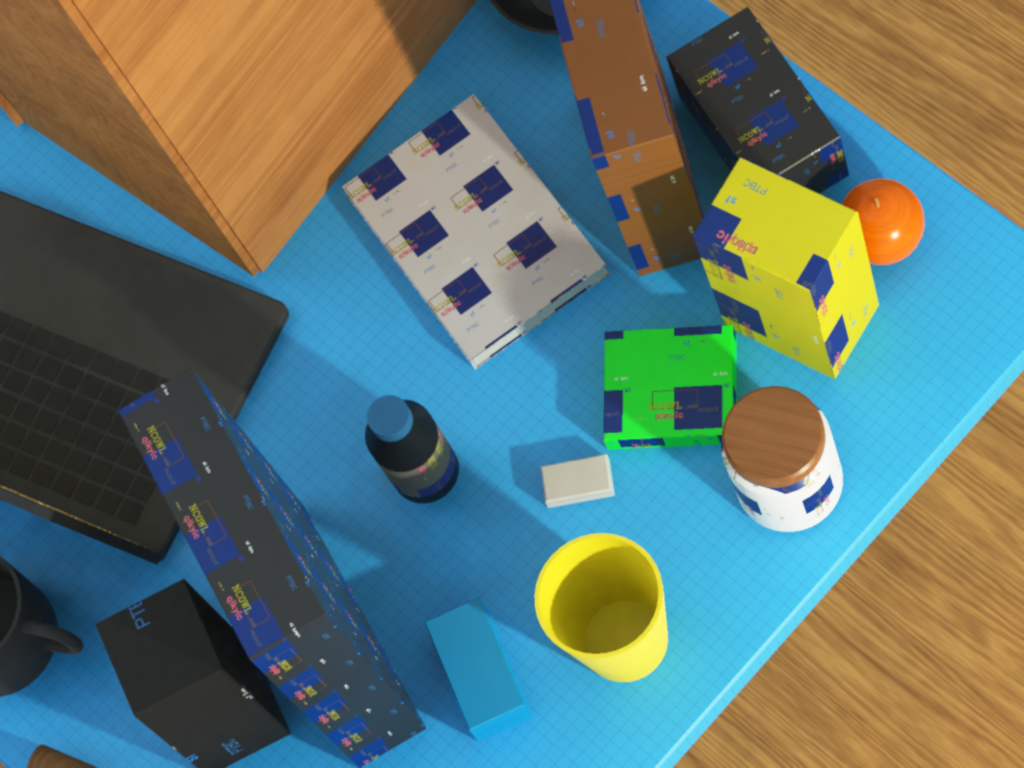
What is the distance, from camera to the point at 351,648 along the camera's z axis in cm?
200.9

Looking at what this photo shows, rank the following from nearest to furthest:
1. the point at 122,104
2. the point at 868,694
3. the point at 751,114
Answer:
1. the point at 122,104
2. the point at 751,114
3. the point at 868,694

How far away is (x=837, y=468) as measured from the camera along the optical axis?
85.45 inches

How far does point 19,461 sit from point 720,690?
0.558 metres

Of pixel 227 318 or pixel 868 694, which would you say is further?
pixel 868 694

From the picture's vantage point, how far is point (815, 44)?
311.2 cm

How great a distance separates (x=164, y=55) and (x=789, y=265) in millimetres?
440

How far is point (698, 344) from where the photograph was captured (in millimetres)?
2245

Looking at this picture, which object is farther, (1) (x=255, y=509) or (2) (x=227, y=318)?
(2) (x=227, y=318)

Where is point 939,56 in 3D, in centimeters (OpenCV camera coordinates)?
(42.2, -32.4, 308.1)

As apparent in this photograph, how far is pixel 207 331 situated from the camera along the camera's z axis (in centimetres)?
233.6

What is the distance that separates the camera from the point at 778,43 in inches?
122.84

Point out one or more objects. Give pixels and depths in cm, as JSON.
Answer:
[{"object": "mug", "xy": [27, 631], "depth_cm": 221.8}, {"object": "jar", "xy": [781, 459], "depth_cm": 211.2}]

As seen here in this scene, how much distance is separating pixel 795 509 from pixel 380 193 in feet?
1.369

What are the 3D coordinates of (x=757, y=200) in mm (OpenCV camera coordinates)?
(166, -124, 2114)

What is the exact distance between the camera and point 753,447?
211.9cm

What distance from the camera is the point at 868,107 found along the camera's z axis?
3.076 m

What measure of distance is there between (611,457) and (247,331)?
0.295 m
